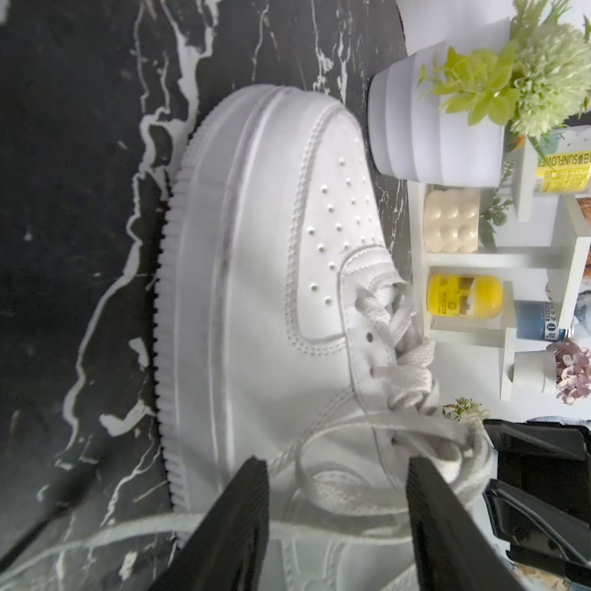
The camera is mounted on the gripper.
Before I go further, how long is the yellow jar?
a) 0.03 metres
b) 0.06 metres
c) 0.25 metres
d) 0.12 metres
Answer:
d
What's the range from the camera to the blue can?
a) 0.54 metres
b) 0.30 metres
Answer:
a
